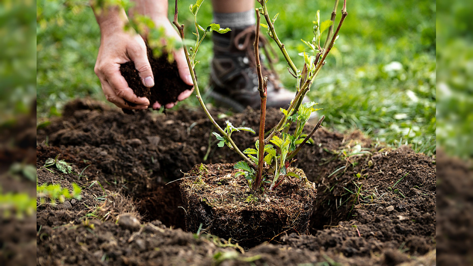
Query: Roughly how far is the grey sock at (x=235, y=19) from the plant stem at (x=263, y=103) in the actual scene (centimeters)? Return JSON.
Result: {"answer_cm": 46.8}
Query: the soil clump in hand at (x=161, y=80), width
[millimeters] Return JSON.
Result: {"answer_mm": 126}
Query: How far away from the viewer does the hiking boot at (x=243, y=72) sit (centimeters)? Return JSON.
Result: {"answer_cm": 109.1}
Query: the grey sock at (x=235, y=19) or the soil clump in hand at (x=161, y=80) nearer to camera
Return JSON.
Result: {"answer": "soil clump in hand"}
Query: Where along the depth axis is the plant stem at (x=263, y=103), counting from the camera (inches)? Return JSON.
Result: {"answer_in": 25.7}
